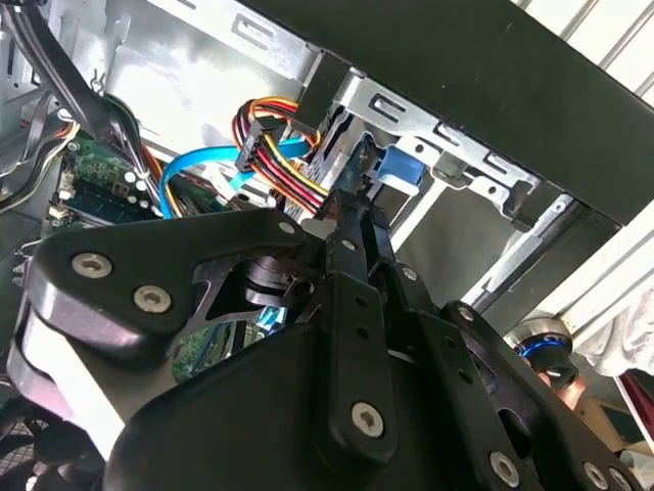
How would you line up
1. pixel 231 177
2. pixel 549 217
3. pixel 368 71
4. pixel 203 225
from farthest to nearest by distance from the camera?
pixel 231 177, pixel 549 217, pixel 368 71, pixel 203 225

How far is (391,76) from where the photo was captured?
0.120 m

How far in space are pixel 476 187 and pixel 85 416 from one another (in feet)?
0.477

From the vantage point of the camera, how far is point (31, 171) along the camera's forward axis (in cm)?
30.4

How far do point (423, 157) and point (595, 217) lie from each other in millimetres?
68

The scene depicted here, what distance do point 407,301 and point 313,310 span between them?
1.17 inches

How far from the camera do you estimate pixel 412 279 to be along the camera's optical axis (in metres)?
0.124

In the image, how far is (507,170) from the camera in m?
0.144

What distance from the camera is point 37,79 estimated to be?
219 mm

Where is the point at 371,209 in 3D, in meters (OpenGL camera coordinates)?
(0.018, 0.013, -0.157)

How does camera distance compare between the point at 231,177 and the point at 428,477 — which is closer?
the point at 428,477

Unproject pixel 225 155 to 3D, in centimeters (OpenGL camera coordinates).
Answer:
(-4.7, 4.1, -19.1)

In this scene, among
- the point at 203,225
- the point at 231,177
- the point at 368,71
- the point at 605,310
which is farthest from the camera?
the point at 605,310

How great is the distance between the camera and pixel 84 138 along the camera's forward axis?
0.289m

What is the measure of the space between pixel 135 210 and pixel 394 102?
0.247 metres

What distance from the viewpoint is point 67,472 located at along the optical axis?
32.0 cm

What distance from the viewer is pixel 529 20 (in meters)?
0.113

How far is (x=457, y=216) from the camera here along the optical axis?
0.247 meters

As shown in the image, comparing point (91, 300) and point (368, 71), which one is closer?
point (91, 300)

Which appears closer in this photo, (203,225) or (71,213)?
(203,225)

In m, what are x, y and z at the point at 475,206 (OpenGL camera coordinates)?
(0.085, 0.021, -0.229)

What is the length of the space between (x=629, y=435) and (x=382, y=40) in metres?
2.338

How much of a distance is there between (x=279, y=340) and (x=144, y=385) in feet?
0.082
